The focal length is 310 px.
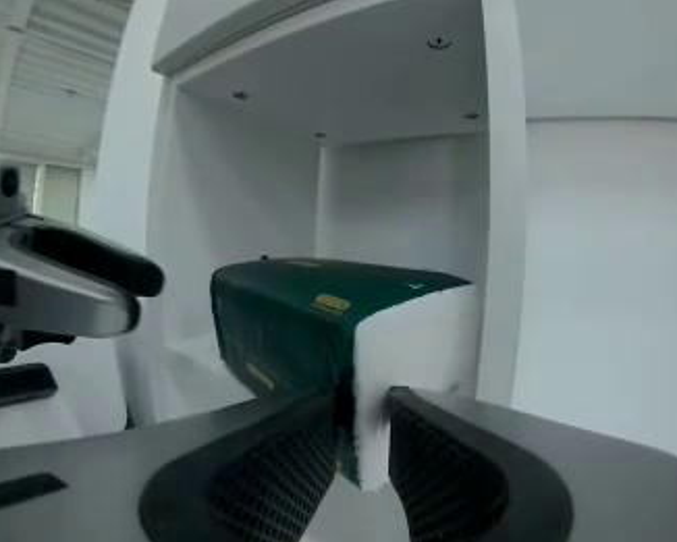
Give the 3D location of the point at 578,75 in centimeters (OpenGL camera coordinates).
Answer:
(19.8, 15.9, -18.4)

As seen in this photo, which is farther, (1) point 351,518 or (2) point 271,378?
(1) point 351,518

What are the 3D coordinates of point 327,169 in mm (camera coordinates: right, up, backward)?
(-19, 148, -442)

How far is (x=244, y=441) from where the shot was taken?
0.07 m

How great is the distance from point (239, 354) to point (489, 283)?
13.1 centimetres

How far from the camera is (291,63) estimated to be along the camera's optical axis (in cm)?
20.5

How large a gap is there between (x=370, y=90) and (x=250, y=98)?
11.7 centimetres

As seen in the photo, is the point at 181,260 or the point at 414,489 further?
the point at 181,260

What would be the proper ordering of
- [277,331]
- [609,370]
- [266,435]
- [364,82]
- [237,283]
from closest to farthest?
[266,435] → [277,331] → [237,283] → [364,82] → [609,370]

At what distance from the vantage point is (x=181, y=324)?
285 mm

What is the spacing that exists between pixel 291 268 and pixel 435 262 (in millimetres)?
255

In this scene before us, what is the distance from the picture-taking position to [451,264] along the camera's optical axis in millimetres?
358

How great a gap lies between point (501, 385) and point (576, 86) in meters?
0.27

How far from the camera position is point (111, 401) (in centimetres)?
62.0

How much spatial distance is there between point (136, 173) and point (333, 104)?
2.759 feet

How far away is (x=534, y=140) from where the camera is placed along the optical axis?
11.65 inches

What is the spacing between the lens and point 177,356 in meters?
0.27

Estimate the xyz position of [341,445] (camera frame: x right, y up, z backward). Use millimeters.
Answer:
(0, -69, -118)

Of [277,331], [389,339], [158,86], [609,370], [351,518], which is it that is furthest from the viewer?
[158,86]

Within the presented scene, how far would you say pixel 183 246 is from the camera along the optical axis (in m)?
0.28

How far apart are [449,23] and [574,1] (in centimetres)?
7.8

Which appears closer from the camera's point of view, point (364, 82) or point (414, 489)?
point (414, 489)

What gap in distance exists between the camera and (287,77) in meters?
0.23
